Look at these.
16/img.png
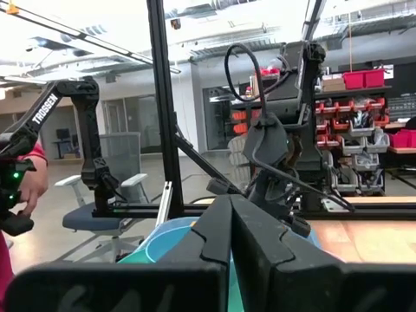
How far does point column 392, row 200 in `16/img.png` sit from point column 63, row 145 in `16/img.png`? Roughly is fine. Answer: 5.1 m
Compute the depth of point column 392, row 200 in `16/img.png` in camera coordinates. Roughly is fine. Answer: 0.8 m
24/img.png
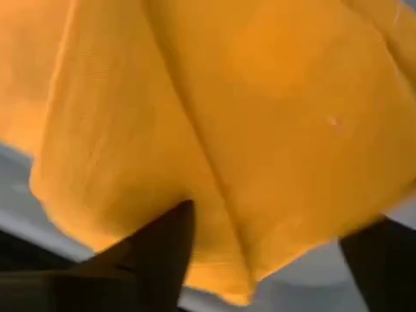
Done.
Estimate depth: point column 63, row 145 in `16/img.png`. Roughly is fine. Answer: 4.9 m
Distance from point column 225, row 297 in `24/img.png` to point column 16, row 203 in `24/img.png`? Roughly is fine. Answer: 0.1 m
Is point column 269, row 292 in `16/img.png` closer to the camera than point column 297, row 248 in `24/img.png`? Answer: Yes
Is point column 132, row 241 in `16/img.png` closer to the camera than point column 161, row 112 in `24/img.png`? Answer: No
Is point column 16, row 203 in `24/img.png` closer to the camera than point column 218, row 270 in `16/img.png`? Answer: No
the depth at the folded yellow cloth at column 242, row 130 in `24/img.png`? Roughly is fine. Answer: 0.1 m
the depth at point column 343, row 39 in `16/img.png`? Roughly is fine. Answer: 4.8 m
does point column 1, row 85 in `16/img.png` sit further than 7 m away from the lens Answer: No
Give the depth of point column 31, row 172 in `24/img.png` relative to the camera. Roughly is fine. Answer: 0.1 m
